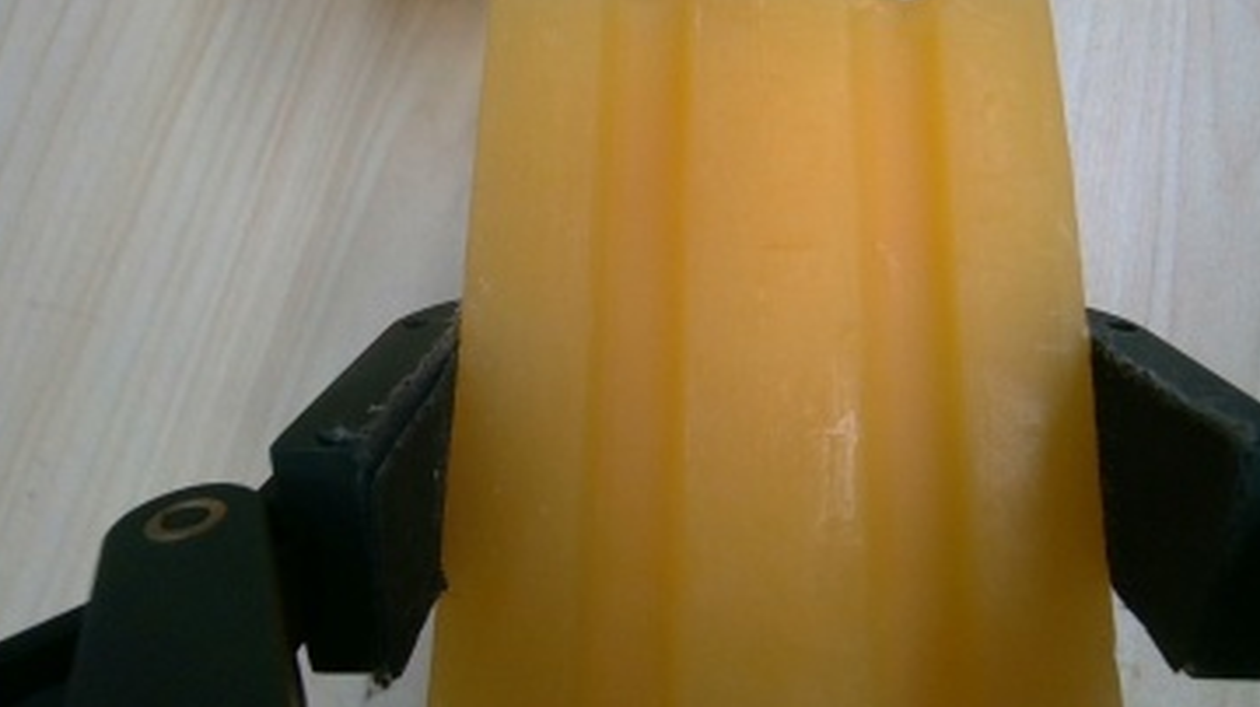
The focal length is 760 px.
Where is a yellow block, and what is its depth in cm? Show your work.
Position in the image: (775, 498)
Edges: (463, 346), (1086, 346)
Size in the image = 1086 - 463 = 623 px
True size ≈ 6.7 cm
Depth = focal length * true size / size in the image = 760 * 6.7 / 623 = 8.2 cm
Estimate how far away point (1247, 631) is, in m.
0.068
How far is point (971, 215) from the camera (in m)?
0.083
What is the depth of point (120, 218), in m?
0.182
